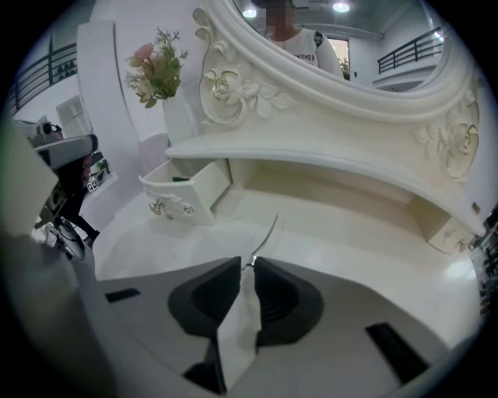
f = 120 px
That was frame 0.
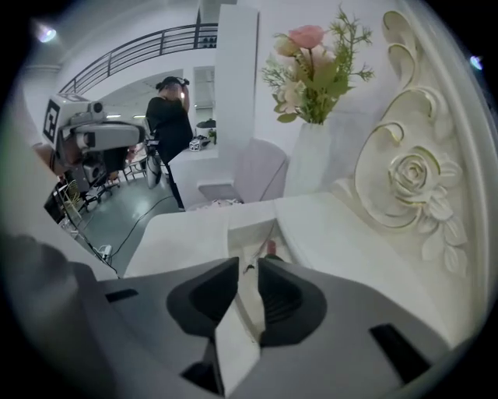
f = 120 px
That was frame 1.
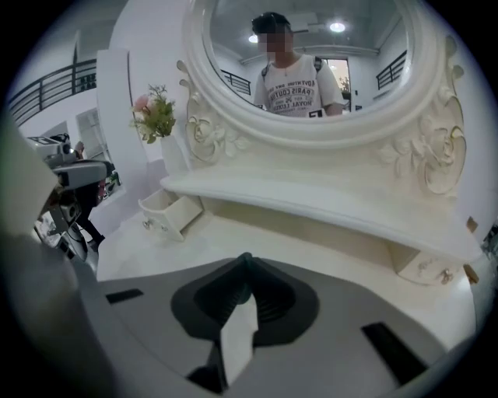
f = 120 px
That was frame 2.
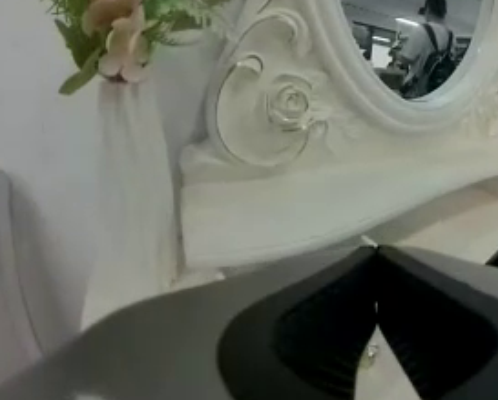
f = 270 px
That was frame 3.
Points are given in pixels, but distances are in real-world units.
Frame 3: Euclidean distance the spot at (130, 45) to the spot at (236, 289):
163 millimetres
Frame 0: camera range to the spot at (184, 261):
130 millimetres
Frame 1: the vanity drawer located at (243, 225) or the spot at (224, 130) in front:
the vanity drawer located at (243, 225)
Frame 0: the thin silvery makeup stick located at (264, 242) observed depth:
141 millimetres
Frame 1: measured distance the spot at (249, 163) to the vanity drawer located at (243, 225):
545 millimetres
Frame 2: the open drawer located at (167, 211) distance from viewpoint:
185 millimetres
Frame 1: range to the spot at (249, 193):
609 millimetres
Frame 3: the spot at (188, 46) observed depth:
300 millimetres
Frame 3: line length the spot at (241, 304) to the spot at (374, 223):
225 millimetres
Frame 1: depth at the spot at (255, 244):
195 millimetres
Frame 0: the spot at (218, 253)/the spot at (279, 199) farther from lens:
the spot at (279, 199)
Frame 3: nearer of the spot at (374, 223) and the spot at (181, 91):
the spot at (374, 223)
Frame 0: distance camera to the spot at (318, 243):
130 millimetres
